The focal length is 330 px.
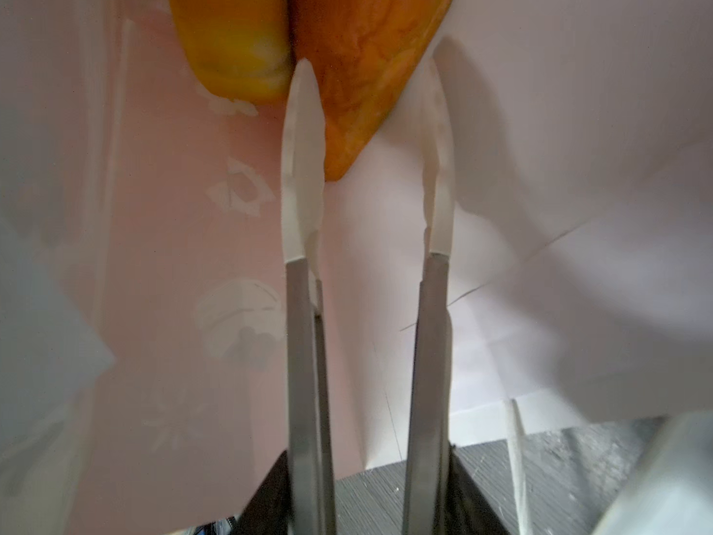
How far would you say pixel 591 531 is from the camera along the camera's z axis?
10.4 cm

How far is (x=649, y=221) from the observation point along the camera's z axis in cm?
8.8

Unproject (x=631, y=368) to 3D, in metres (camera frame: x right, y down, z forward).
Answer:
(0.083, 0.029, 0.094)

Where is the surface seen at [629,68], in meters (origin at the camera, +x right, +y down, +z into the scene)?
(0.075, -0.051, 0.088)

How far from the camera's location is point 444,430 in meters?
0.078

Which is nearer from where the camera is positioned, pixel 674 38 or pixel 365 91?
pixel 674 38

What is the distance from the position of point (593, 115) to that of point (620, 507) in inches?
4.35

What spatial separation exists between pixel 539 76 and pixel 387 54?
0.058m

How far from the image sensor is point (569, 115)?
9.9 centimetres

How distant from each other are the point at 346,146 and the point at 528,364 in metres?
0.124

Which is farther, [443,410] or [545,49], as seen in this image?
[545,49]

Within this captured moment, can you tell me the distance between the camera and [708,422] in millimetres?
80

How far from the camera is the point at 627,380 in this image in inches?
3.74

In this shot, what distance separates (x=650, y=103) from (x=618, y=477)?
104mm

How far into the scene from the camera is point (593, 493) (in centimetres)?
10.3

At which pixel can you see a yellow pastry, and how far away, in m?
[230,39], 0.137 m

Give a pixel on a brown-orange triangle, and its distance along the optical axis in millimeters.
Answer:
[361, 34], 127 millimeters

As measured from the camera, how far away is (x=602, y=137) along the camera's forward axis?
0.308 feet

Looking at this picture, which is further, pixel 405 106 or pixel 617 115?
pixel 405 106
